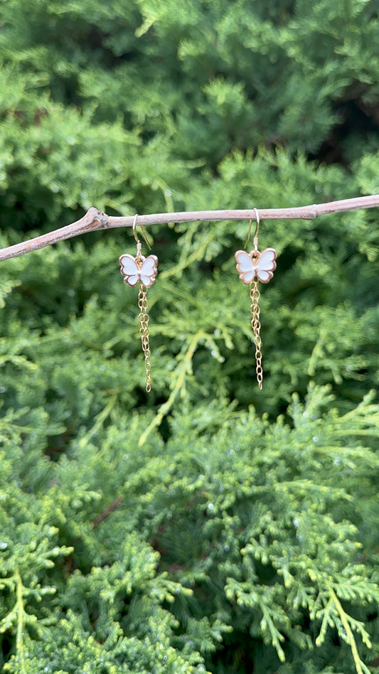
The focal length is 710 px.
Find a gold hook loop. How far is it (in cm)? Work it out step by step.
Pixel: (256, 229)
Endpoints: (255, 249), (257, 208)
Size in the image = sqrt((257 - 255)**2 + (249 - 208)**2) = 41 px
Actual size ~ 1.4 cm
Depth = focal length * actual size / size in the image = 710 * 1.4 / 41 = 24.2 cm
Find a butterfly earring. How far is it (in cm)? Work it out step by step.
Pixel: (250, 278)
Endpoints: (254, 208), (260, 390)
Size in the image = sqrt((260 - 254)**2 + (390 - 208)**2) = 182 px
Actual size ~ 6.2 cm
Depth = focal length * actual size / size in the image = 710 * 6.2 / 182 = 24.2 cm
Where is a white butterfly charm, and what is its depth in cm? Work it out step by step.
Pixel: (256, 265)
Endpoints: (237, 268), (275, 261)
Size in the image = sqrt((275 - 237)**2 + (268 - 261)**2) = 39 px
Actual size ~ 1.3 cm
Depth = focal length * actual size / size in the image = 710 * 1.3 / 39 = 23.7 cm
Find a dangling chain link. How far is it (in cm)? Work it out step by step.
Pixel: (257, 330)
Endpoints: (254, 281), (261, 390)
Size in the image = sqrt((261 - 254)**2 + (390 - 281)**2) = 109 px
Actual size ~ 4.0 cm
Depth = focal length * actual size / size in the image = 710 * 4.0 / 109 = 26.1 cm
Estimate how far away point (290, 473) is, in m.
0.303
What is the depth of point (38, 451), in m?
0.315
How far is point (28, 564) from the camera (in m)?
0.258
